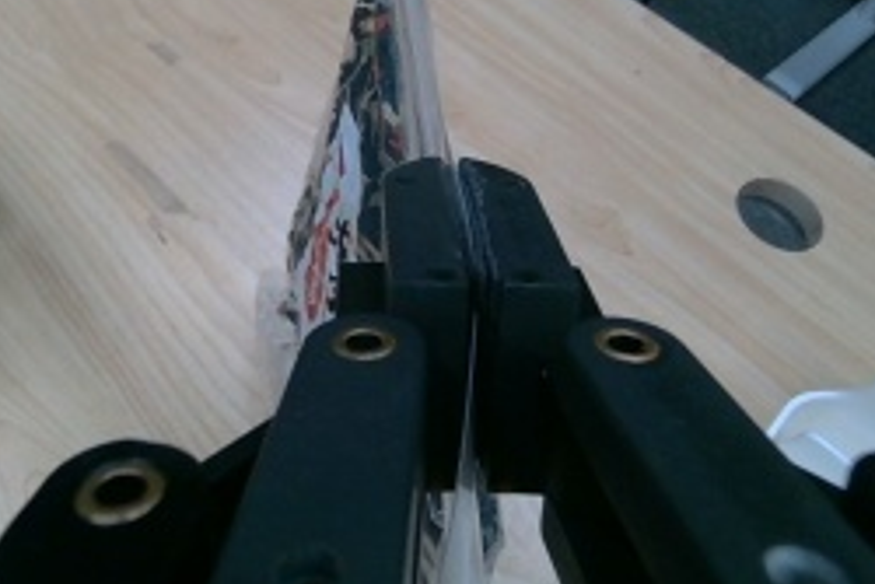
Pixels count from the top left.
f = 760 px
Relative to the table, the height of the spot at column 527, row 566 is 0.0 centimetres.
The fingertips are 23.9 centimetres off the table.
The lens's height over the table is 33.5 centimetres.
